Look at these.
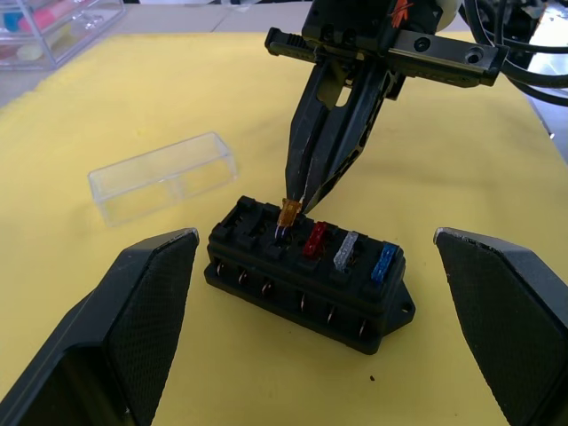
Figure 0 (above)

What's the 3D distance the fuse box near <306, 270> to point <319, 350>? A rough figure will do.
The distance separating the fuse box near <306, 270> and point <319, 350> is roughly 4 cm.

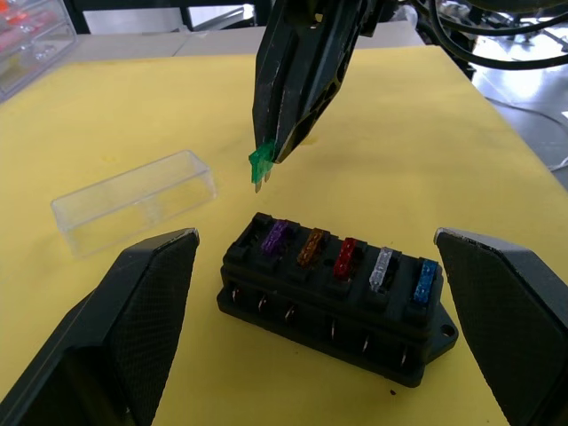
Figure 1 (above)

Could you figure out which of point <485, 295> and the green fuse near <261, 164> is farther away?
Measured from the camera, the farther of point <485, 295> and the green fuse near <261, 164> is the green fuse near <261, 164>.

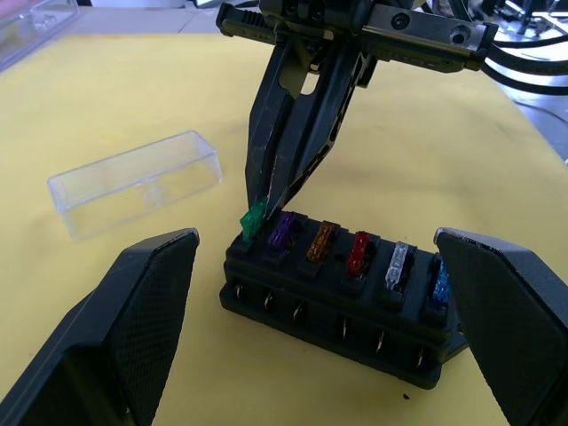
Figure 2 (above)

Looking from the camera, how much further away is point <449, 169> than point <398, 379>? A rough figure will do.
Relative to the camera, point <449, 169> is deeper than point <398, 379> by 10 cm.

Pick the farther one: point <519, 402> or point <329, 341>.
Depth comparison of point <519, 402> and point <329, 341>: the farther is point <329, 341>.

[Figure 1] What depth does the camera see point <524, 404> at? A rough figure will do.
The distance from the camera to point <524, 404> is 7 cm.

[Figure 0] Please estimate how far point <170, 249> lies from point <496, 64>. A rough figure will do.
The direct distance between point <170, 249> and point <496, 64> works out to 14 cm.

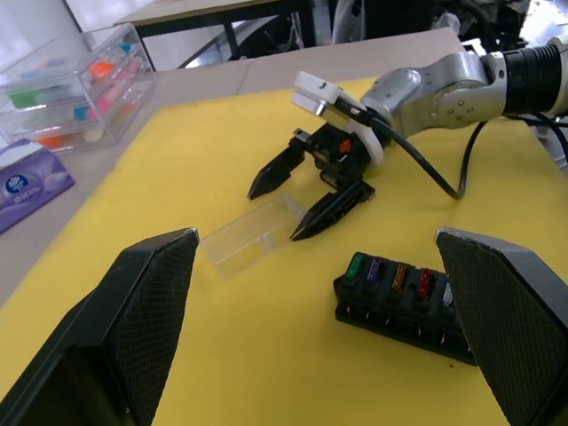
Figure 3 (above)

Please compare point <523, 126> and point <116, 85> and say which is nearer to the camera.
Of point <523, 126> and point <116, 85>, the lower depth value goes to point <523, 126>.

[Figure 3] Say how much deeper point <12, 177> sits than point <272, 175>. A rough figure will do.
Behind point <272, 175>, at a greater camera distance, sits point <12, 177>, by 7 cm.

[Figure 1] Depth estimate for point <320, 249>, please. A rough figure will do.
Point <320, 249> is at a depth of 16 cm.

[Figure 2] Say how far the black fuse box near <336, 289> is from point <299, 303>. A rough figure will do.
The distance separating the black fuse box near <336, 289> and point <299, 303> is roughly 2 cm.

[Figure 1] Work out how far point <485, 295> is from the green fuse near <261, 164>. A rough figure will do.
The real-world distance between point <485, 295> and the green fuse near <261, 164> is approximately 9 cm.

